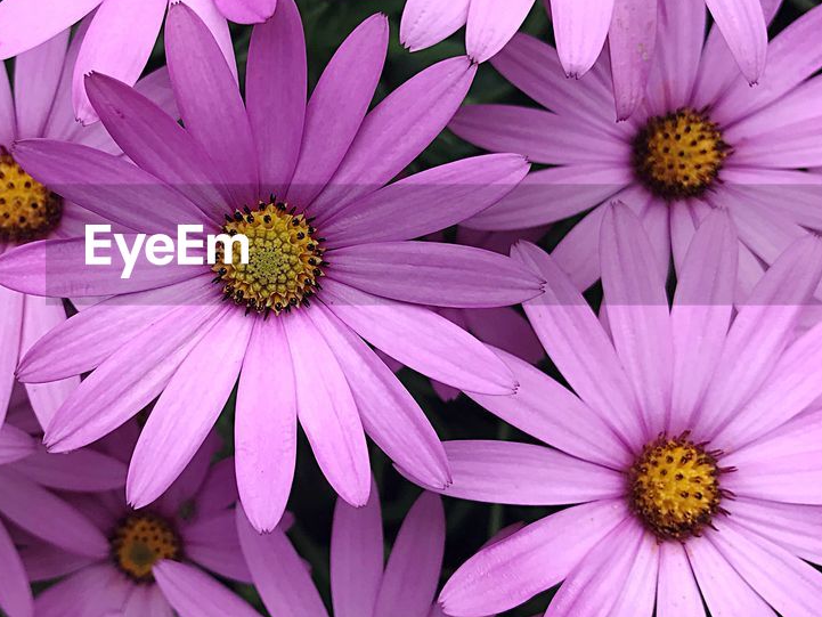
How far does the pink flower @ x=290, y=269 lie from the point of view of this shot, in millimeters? 205
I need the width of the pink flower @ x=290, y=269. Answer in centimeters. 6.4
